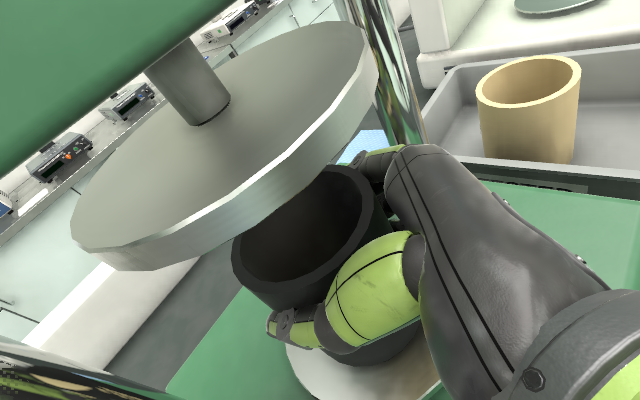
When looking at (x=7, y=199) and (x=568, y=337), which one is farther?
(x=7, y=199)

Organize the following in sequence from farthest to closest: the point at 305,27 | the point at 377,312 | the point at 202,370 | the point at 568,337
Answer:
the point at 202,370 > the point at 305,27 > the point at 377,312 > the point at 568,337

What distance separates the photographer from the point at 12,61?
0.202 feet

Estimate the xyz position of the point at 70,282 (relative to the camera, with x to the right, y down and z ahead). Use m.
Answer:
(-1.187, 0.392, 1.475)

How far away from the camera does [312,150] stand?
78 mm

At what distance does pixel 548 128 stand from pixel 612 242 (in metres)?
0.145

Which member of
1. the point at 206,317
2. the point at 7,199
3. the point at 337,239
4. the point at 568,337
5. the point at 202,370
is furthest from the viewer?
the point at 7,199

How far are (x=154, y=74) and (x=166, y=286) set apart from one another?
47.6 cm

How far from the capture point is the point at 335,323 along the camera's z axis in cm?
11.3

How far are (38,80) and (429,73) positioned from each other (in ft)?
1.768

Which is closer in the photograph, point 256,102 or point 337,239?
point 256,102

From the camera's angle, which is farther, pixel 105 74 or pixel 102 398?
pixel 102 398

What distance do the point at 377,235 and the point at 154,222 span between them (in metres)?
0.101

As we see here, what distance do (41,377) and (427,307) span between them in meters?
0.115

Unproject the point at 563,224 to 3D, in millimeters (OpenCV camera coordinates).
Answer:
(169, 17, 215)

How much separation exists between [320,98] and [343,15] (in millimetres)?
111

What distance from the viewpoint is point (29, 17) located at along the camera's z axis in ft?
0.204

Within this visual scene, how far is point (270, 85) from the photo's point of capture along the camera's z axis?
0.111 meters

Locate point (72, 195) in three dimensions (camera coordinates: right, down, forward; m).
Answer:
(-1.134, -0.021, 1.420)

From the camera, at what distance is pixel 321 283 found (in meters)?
0.137

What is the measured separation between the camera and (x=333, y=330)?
0.116 meters

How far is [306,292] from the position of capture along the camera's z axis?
0.140 m

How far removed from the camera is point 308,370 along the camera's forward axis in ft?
0.711
